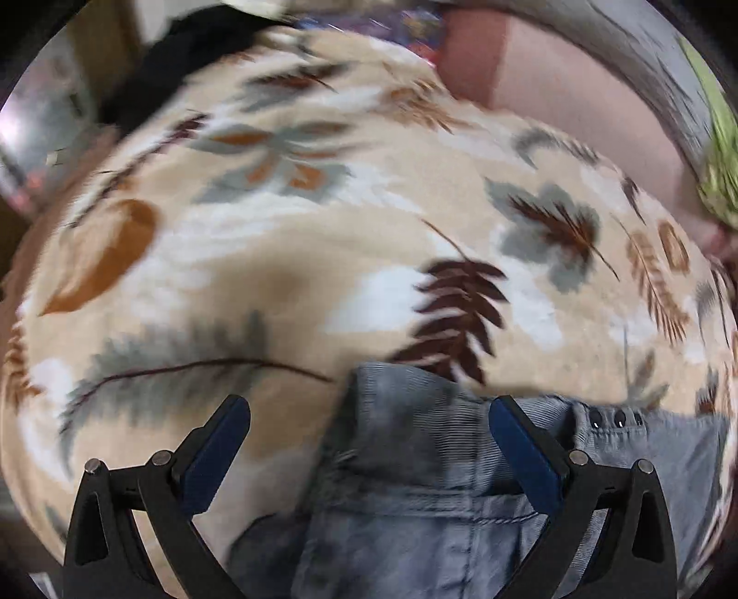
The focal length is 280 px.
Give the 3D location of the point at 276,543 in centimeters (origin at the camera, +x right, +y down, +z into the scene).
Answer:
(-4.5, 11.2, 10.2)

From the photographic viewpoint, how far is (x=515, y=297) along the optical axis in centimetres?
17.3

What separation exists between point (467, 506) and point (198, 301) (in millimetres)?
187

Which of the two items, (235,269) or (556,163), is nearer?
(235,269)

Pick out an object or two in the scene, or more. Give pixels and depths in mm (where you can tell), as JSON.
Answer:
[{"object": "leaf-patterned blanket", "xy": [322, 230], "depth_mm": 172}, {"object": "black garment", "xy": [184, 55]}]

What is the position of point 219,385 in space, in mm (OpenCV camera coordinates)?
(-79, 37, 133)

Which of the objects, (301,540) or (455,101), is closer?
(301,540)

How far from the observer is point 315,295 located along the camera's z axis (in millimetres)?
157

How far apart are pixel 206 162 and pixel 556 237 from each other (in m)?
0.30

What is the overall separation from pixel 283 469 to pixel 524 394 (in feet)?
0.47

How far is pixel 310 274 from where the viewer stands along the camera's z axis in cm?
16.1

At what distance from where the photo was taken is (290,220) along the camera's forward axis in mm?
172

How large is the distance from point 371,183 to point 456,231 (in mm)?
72

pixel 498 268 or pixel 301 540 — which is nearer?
pixel 301 540

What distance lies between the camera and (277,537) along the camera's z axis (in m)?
0.10

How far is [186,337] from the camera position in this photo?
140 millimetres

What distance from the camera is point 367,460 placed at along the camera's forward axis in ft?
0.41

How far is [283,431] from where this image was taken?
0.426 feet
